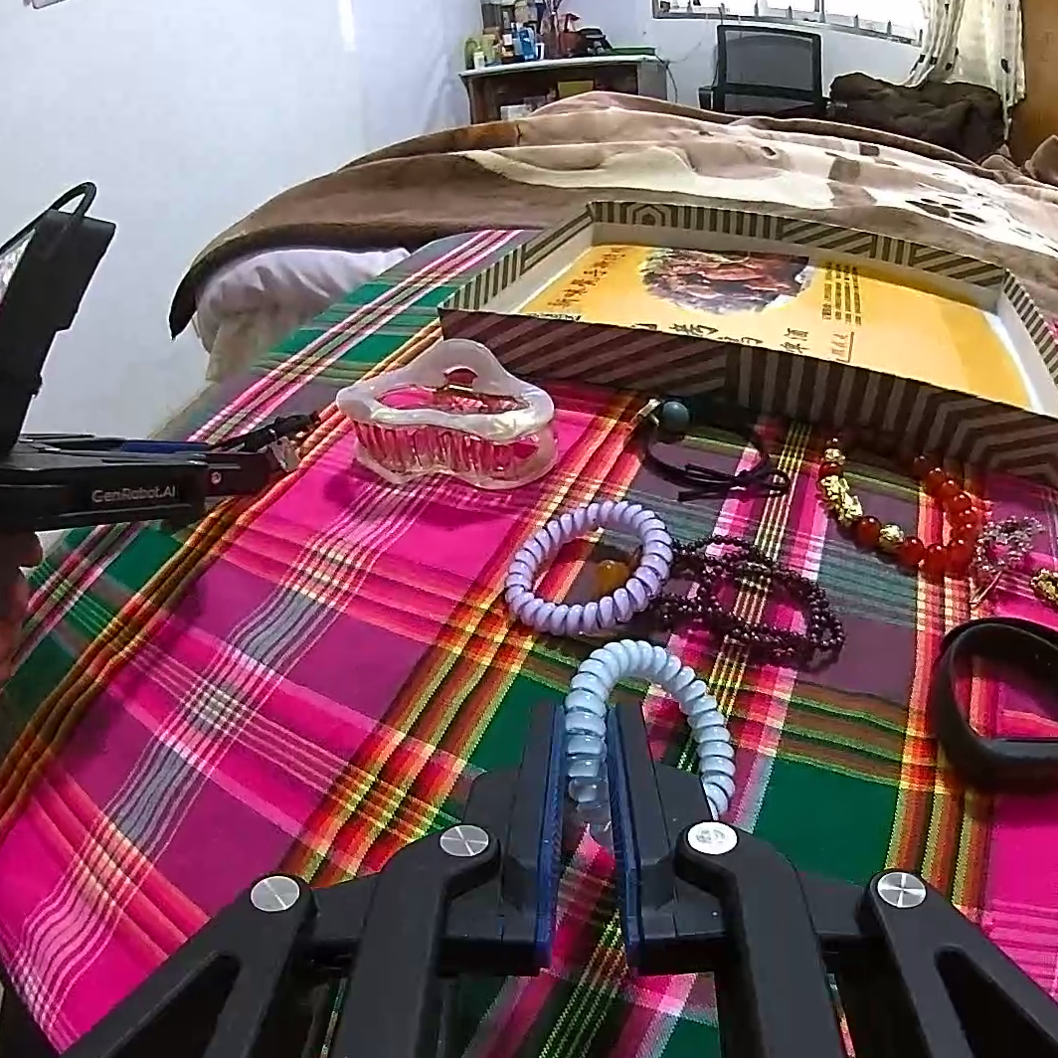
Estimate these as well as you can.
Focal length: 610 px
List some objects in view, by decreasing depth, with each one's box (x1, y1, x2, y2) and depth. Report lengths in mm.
- black office chair: [709, 24, 826, 117], 1761 mm
- brown blanket: [827, 73, 1006, 162], 1422 mm
- black fitness band: [640, 399, 791, 502], 249 mm
- clear plastic hair clip: [336, 339, 557, 488], 228 mm
- red bead bracelet: [819, 443, 984, 580], 198 mm
- dark beaded bracelet: [645, 535, 844, 663], 197 mm
- purple coil hair tie: [504, 501, 673, 635], 185 mm

